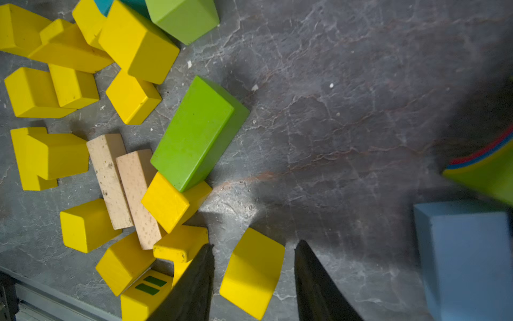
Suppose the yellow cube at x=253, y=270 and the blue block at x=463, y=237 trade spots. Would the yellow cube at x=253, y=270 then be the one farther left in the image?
No
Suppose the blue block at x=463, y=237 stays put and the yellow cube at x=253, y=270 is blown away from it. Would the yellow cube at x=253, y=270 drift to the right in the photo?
No
